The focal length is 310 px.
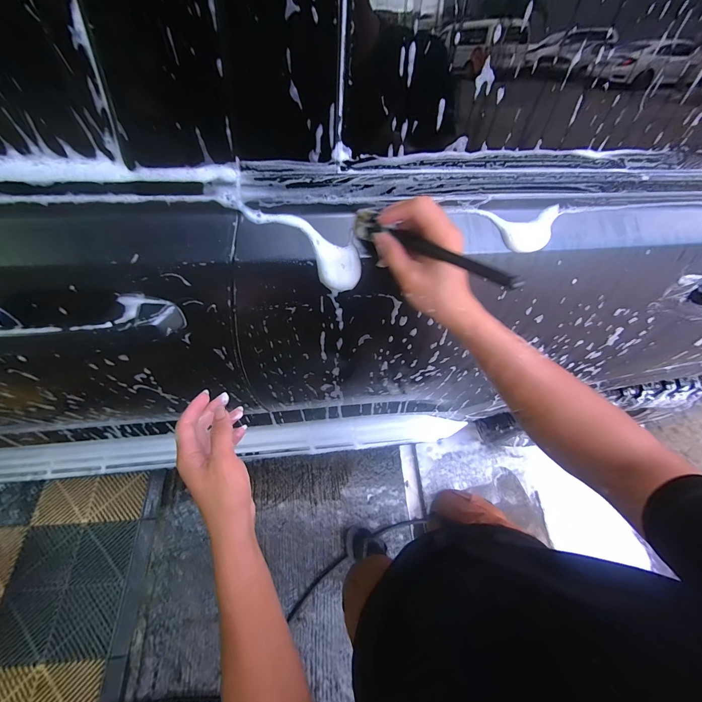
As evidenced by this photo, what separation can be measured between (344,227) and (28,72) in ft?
1.06

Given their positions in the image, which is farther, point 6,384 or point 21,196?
point 6,384

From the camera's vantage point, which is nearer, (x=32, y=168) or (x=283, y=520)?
(x=32, y=168)

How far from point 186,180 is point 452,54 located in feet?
0.97

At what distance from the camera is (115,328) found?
0.38 m

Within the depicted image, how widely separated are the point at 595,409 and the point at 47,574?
1762mm

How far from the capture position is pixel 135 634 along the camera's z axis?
1080 millimetres

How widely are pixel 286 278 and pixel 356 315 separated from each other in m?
0.12

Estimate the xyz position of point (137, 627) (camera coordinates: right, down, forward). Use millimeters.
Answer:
(-743, 962, 1087)

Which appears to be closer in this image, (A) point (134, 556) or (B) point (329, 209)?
(B) point (329, 209)

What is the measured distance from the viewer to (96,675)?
104.0 centimetres

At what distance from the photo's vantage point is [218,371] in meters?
0.54

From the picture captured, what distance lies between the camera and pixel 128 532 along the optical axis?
1.21m

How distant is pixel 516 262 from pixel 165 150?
439 mm

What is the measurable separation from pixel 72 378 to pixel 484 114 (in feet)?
2.25

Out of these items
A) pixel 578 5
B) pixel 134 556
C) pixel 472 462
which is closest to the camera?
pixel 578 5

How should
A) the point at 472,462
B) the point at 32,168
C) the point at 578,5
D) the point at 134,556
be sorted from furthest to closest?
the point at 472,462
the point at 134,556
the point at 32,168
the point at 578,5

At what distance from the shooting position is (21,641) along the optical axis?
3.488 feet

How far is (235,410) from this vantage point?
0.42 m

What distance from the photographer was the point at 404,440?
3.926 feet

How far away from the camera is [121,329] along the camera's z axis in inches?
14.97

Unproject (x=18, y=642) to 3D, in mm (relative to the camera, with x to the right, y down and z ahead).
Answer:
(-1130, 991, 1060)

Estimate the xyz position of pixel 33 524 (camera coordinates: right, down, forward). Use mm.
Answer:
(-1227, 672, 1208)
